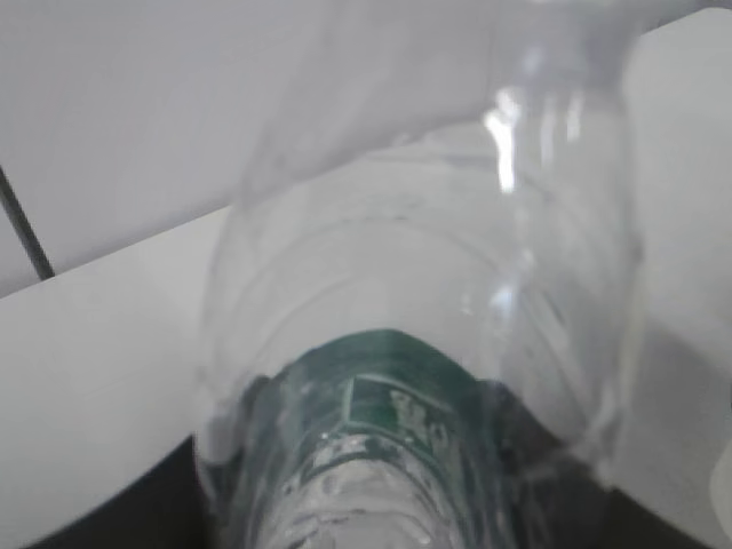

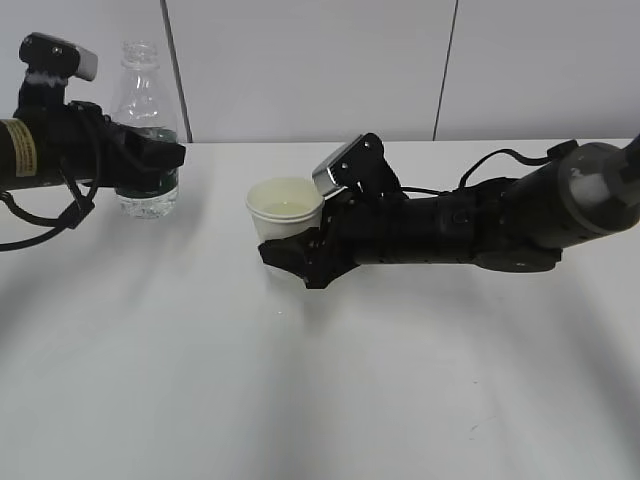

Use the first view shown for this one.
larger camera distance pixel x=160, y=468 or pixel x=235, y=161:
pixel x=235, y=161
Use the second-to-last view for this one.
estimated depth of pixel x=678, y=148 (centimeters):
46.4
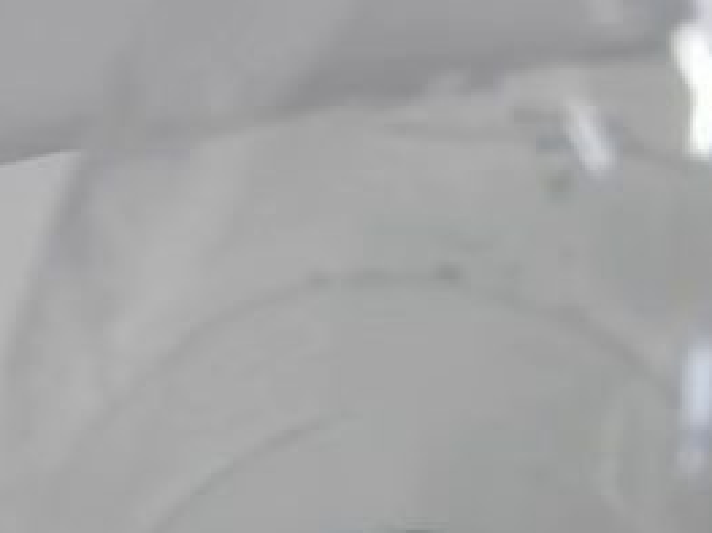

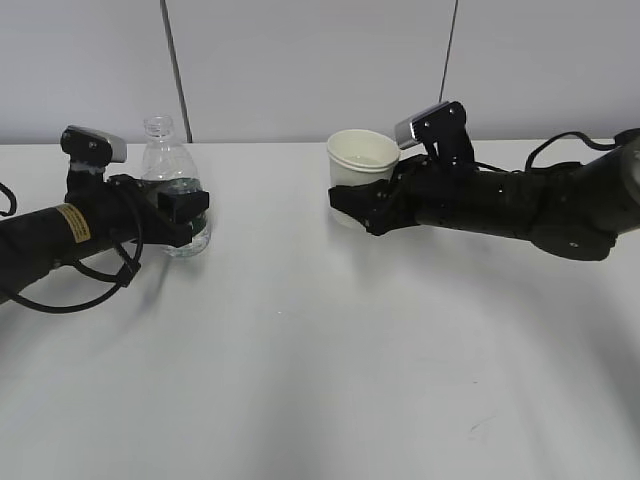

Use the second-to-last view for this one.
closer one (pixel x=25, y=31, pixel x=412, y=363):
pixel x=412, y=363
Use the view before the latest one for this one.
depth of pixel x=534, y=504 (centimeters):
24.6
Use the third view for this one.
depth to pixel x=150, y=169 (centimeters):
33.8
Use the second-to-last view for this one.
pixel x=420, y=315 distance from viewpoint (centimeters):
29.6
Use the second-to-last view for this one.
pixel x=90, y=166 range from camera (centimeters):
33.4
